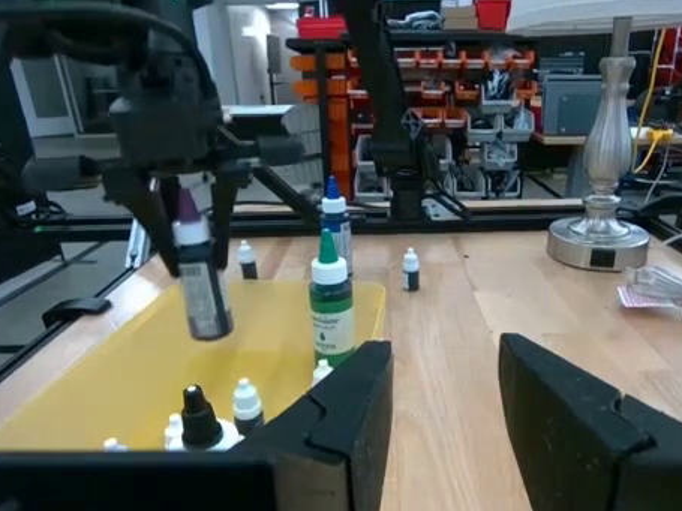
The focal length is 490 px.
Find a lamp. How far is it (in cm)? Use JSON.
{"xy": [598, 243], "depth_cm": 59.1}
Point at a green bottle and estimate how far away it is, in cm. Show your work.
Location: (332, 294)
Edges: (310, 298), (351, 297)
Size in pixels = sqrt((351 - 310)^2 + (298 - 297)^2) = 41 px
Physical size ≈ 3.1 cm
Distance = focal length * physical size / size in pixels = 490 * 3.1 / 41 = 37.0 cm
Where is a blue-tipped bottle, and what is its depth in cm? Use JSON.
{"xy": [332, 204], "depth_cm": 39.6}
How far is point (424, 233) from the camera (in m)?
0.742
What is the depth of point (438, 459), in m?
0.312
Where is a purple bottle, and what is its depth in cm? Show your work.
Location: (203, 280)
Edges: (185, 188), (214, 339)
Size in pixels = sqrt((214 - 185)^2 + (339 - 188)^2) = 154 px
Physical size ≈ 12.1 cm
Distance = focal length * physical size / size in pixels = 490 * 12.1 / 154 = 38.5 cm
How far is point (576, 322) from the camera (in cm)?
47.6
